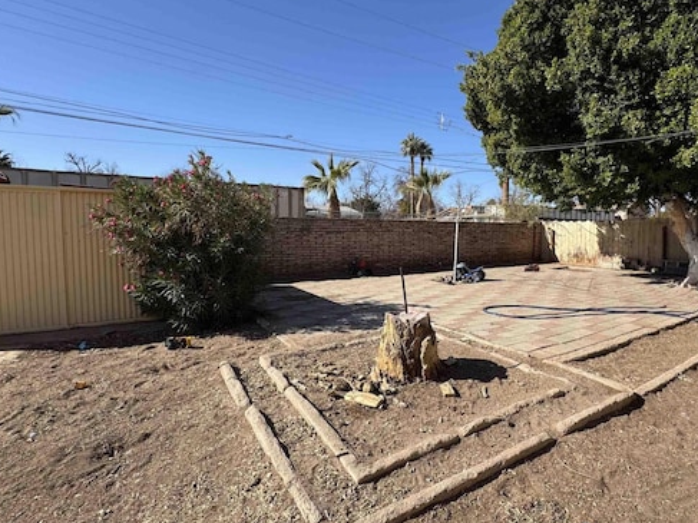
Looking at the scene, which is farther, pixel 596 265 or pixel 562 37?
pixel 596 265

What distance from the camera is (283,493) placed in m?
2.32

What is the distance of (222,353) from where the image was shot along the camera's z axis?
476 cm

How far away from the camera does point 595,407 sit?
301cm

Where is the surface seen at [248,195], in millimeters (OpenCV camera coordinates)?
(-1364, -932, 5793)

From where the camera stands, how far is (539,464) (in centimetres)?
249

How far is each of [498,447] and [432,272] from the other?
995 cm

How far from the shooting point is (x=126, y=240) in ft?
18.0

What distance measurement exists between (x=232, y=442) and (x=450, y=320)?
3.96m

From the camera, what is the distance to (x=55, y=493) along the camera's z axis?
2.52 m

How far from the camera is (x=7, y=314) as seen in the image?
573 cm

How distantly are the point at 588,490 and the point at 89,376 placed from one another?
4.42 m

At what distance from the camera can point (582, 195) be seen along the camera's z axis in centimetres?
857

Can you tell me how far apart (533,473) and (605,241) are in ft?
45.6

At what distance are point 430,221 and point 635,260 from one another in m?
7.06

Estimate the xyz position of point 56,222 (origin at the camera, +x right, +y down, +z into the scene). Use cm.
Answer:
(-388, -53, 586)

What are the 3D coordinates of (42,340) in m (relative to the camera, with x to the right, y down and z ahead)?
(-3.80, 0.98, 5.53)

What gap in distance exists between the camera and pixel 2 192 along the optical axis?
5.55 meters

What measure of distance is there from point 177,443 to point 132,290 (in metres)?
3.41

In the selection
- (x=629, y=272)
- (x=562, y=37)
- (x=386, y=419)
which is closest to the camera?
(x=386, y=419)

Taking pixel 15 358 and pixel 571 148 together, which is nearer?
pixel 15 358

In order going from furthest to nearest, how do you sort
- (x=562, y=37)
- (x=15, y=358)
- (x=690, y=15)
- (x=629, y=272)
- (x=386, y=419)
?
(x=629, y=272) > (x=562, y=37) > (x=690, y=15) > (x=15, y=358) > (x=386, y=419)
